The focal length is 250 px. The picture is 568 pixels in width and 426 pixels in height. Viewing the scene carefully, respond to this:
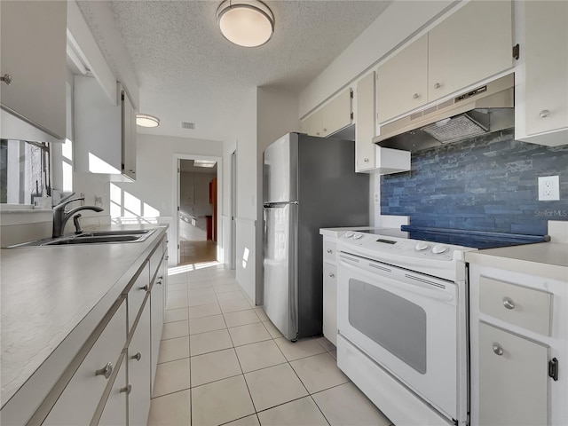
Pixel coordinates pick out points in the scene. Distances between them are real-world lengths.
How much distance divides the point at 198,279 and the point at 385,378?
3173 mm

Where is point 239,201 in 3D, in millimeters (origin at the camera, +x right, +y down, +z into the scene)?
(-664, -177, 3645)

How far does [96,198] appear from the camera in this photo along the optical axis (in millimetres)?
2441

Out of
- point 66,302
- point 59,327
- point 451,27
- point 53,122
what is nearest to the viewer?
point 59,327

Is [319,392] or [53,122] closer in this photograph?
[53,122]

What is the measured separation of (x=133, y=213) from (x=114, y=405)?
449 centimetres

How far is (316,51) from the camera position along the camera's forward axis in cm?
226

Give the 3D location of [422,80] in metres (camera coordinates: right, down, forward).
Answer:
(0.84, -0.80, 1.48)

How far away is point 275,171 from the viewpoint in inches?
89.8

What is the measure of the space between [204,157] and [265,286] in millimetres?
3346

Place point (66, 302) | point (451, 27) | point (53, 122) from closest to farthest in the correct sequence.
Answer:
point (66, 302), point (53, 122), point (451, 27)

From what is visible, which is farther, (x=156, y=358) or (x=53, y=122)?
(x=156, y=358)

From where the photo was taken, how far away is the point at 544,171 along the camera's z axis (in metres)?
1.20

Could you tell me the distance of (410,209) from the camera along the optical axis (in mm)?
1901

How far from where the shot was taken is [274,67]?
2506 millimetres

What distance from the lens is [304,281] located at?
2057mm

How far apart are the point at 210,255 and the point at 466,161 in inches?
209

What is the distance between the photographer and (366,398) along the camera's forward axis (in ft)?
4.73

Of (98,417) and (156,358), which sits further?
(156,358)

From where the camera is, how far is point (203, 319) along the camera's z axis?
247 cm

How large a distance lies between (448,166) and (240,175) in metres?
2.55

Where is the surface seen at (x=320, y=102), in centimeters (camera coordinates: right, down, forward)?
(39, -116, 259)

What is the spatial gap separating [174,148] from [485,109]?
477 cm
